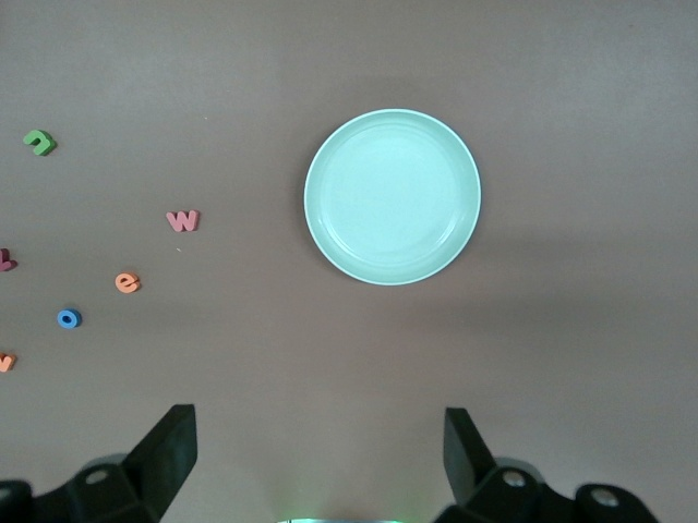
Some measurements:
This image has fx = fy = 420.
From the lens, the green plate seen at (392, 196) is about 19 inches away.
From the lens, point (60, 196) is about 20 inches away.
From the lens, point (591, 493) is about 4 inches away.
